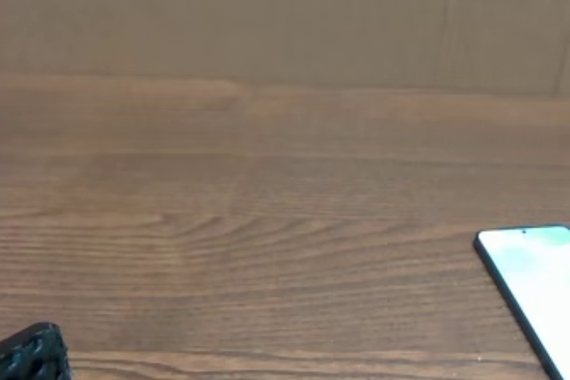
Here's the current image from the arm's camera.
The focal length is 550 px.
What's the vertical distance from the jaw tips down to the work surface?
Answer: 16.6 cm
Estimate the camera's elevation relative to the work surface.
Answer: 24.4 cm
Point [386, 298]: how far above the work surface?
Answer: 0.0 cm
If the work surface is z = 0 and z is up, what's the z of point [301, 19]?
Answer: 7.0 cm
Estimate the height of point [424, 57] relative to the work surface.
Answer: 3.5 cm
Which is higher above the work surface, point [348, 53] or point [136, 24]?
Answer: point [136, 24]
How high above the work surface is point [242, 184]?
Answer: 0.0 cm
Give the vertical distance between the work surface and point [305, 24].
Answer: 6.5 cm
